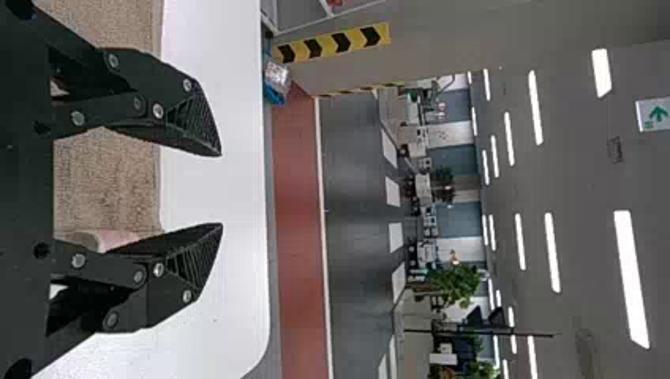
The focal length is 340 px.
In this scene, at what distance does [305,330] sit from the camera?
2.669 meters

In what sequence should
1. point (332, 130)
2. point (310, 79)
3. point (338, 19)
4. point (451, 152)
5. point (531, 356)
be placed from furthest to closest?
point (451, 152) → point (531, 356) → point (332, 130) → point (310, 79) → point (338, 19)

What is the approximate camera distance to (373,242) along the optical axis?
5.219 meters

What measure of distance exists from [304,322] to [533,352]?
6.830m

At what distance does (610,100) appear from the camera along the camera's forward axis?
3.340m

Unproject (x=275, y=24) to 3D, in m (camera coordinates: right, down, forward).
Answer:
(-0.419, -1.066, 2.223)

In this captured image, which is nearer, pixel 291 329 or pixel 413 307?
pixel 291 329

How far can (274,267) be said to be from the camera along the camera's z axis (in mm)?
2259

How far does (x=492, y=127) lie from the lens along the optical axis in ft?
31.104

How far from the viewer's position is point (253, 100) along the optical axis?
0.436 m

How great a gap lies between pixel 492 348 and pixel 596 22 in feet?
38.421

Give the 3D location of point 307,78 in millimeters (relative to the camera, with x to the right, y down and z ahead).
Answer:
(-248, -832, 2591)

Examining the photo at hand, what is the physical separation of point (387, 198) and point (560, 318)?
136.81 inches

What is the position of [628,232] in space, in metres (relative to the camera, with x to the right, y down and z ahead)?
(2.715, 0.424, 3.204)

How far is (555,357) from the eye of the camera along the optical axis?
5804 mm

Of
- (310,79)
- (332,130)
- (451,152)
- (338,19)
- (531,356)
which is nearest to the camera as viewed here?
(338,19)

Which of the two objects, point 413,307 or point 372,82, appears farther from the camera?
point 413,307

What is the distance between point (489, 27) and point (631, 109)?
1.976m

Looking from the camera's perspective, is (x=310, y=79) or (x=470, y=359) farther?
(x=470, y=359)

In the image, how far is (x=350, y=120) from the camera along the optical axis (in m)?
4.549

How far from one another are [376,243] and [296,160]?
307.3 centimetres

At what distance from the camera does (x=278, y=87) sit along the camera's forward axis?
211.9cm

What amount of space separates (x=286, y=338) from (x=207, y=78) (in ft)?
7.737
